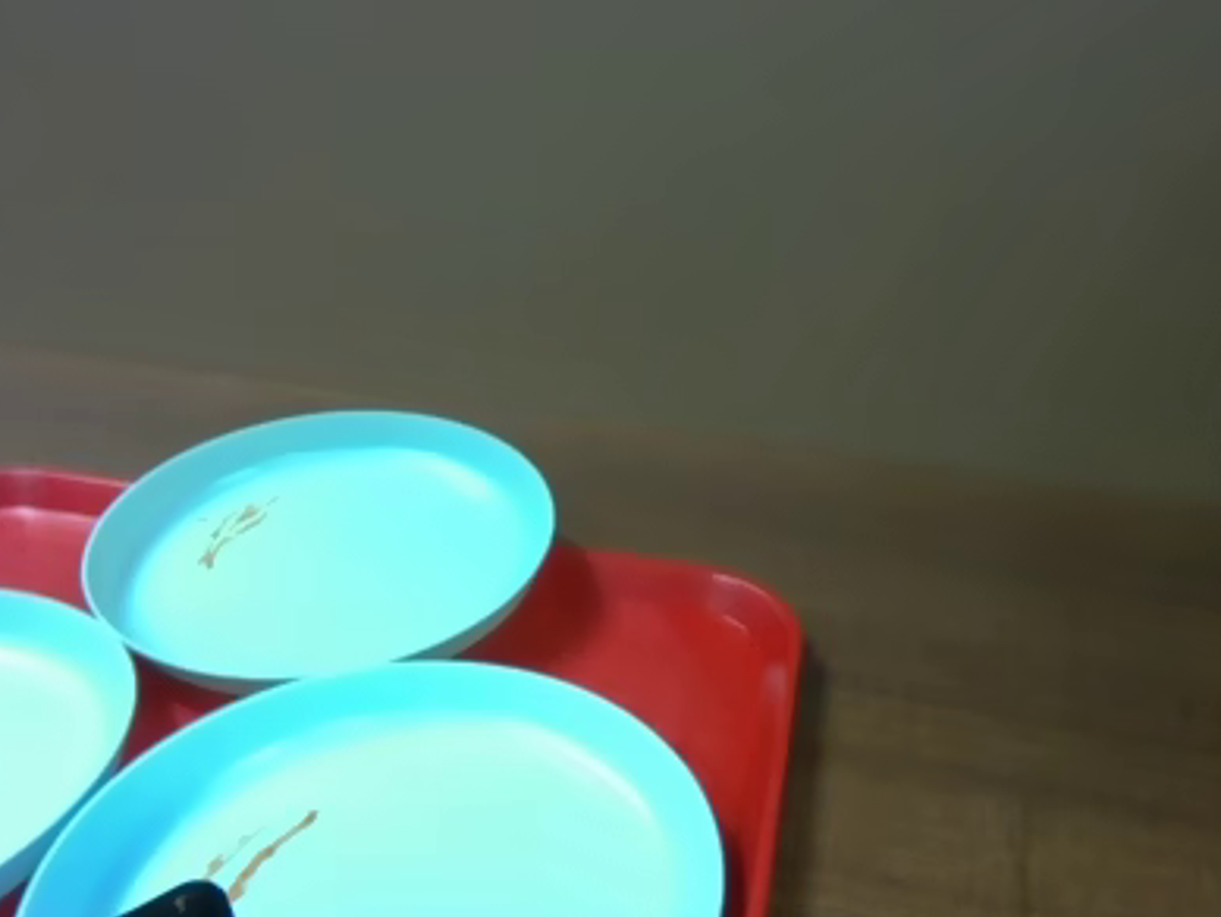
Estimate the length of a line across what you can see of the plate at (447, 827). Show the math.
Actual size ≈ 18.5 cm
Edge pixels: (26, 895), (723, 895)
Size in the image = 723 - 26 = 697 px
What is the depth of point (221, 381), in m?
0.64
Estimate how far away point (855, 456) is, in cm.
61.1
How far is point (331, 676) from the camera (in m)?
0.35
